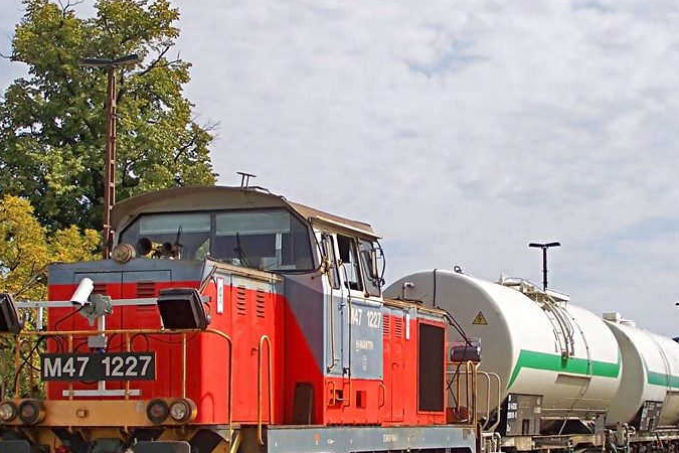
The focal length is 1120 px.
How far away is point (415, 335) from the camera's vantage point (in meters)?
13.7

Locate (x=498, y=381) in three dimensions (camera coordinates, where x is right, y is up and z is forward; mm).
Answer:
(2320, -2253, 16263)

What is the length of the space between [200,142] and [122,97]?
293cm

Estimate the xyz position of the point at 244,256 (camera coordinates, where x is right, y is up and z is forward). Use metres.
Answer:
(-0.94, -0.30, 11.17)

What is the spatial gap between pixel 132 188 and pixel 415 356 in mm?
23040

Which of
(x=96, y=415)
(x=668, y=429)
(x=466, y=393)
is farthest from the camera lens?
(x=668, y=429)

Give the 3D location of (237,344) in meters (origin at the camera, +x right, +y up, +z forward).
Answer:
(-0.94, -1.09, 10.31)

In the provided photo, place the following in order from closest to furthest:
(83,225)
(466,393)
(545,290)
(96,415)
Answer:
(96,415)
(466,393)
(545,290)
(83,225)

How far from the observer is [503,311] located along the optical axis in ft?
55.0

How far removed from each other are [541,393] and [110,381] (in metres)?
9.56

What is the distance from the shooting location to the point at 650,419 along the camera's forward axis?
22874mm

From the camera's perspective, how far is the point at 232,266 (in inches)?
404

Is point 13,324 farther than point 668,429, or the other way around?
point 668,429

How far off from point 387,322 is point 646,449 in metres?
12.9

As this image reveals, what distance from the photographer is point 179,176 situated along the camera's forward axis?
114 feet

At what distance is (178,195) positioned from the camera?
1138 centimetres

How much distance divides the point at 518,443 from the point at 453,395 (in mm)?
2196

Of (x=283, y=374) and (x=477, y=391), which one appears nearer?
(x=283, y=374)

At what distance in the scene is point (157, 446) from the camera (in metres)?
9.21

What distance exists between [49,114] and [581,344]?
70.6 ft

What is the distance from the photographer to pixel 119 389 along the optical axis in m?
9.95

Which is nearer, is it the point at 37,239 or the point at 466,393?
the point at 466,393

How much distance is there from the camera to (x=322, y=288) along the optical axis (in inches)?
437
